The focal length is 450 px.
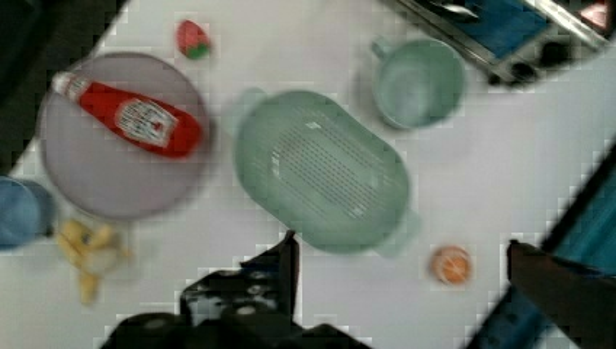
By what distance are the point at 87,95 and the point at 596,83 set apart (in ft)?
2.303

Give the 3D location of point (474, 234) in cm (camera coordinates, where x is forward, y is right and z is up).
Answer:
(66.2, 23.4, -9.6)

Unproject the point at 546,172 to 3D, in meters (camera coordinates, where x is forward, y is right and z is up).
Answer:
(0.660, 0.340, -0.004)

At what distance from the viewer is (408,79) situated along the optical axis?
24.49 inches

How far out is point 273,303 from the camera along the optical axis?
0.351ft

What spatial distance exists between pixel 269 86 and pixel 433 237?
32.3cm

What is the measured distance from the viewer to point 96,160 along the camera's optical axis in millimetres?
609

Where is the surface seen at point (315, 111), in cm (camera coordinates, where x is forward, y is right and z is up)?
(57.5, 0.1, 7.5)

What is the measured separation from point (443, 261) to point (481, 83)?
262mm

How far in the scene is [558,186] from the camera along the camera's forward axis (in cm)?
66.1

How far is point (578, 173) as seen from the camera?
2.166 feet

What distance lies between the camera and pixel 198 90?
0.617m

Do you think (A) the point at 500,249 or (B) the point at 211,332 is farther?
(A) the point at 500,249

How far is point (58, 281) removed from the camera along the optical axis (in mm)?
629

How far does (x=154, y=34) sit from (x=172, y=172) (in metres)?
0.195

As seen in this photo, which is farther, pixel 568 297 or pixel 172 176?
pixel 172 176

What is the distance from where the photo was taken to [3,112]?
4.304 ft

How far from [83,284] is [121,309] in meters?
0.061

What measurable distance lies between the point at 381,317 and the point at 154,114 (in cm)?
42.5

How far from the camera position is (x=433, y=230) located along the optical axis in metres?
0.660
